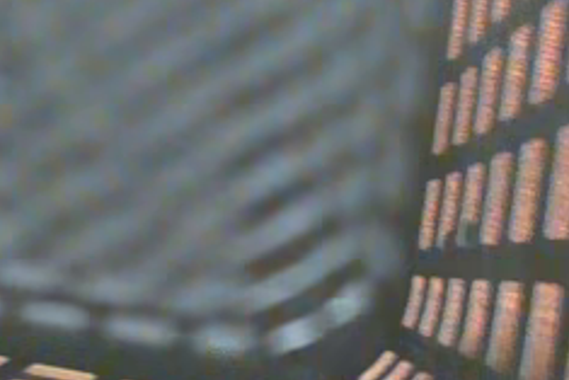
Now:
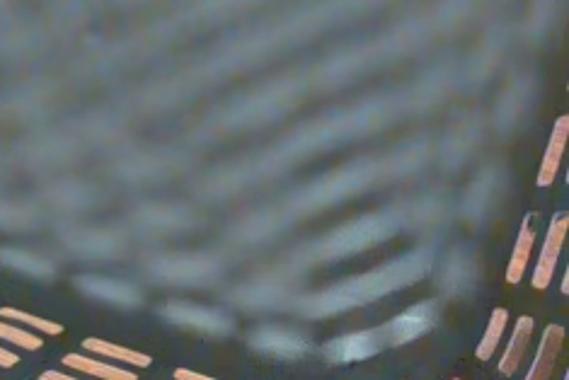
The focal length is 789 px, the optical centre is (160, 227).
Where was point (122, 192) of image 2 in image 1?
[60, 215]
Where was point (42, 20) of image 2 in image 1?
out of view
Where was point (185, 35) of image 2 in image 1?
[94, 62]
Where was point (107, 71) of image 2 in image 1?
[26, 108]
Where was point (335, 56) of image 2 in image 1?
[238, 61]
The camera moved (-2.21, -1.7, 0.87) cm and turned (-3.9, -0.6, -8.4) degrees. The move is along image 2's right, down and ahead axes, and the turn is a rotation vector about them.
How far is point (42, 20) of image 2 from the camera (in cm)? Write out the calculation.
Match in image 1: out of view, so can't triangulate
Depth ≈ 32.9 cm
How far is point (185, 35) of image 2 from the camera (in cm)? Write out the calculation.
Match in image 1: (94, 62)
Lens distortion: small
Corrected for the turn = (94, 62) rotated by (3.9, 0.6, 8.4) degrees = (130, -2)
Parallax in x = 130 - 185 = -55 px
Pixels from centre = 130 - 160 = -30 px
Depth = (focal length * move right - pixels from centre * move ahead) / parallax = (789 * (-2.21) - (-30) * 0.87) / (-55) = (-1743.69 - (-26.1)) / (-55) = -1717.59 / (-55) = 31.2 cm
